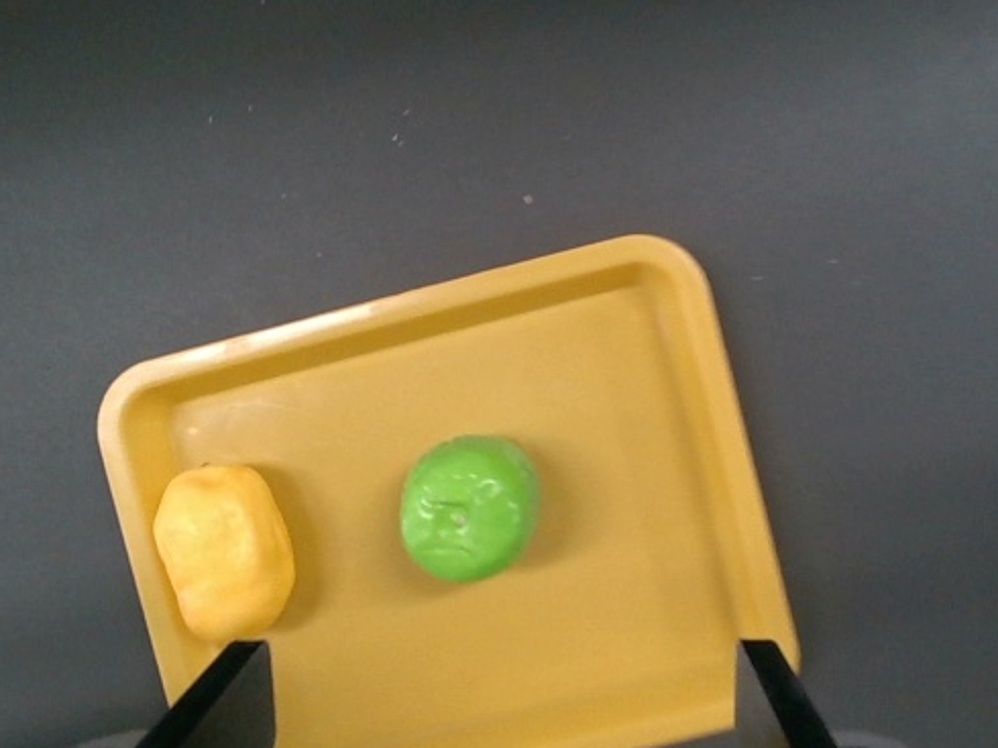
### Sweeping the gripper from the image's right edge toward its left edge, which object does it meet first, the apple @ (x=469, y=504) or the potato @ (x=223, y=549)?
the apple

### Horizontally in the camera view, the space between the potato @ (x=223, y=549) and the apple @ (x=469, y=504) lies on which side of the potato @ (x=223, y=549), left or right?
right

